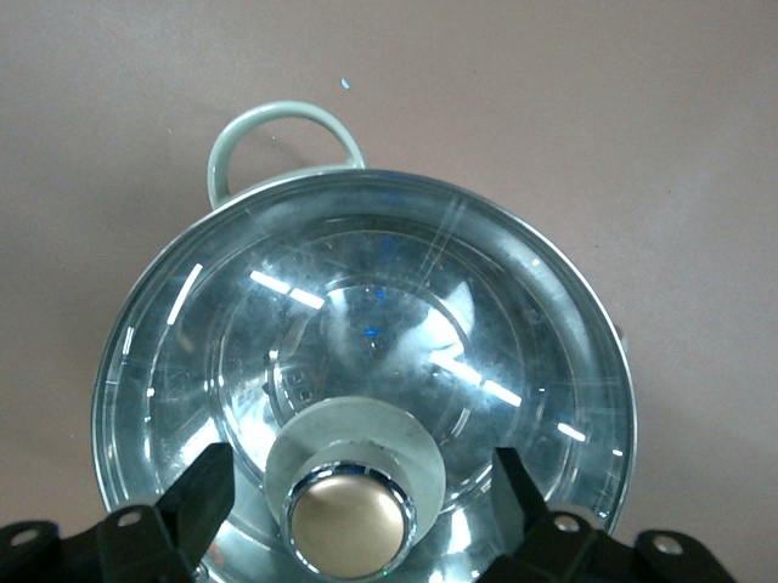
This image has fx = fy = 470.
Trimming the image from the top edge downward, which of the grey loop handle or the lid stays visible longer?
The lid.

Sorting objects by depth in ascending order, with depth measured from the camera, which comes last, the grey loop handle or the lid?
The lid.

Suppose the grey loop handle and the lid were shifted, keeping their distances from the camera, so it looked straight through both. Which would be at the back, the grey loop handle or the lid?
The lid.

